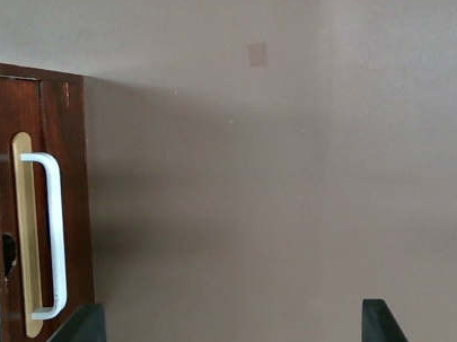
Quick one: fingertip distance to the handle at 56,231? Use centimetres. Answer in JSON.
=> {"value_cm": 33.4}
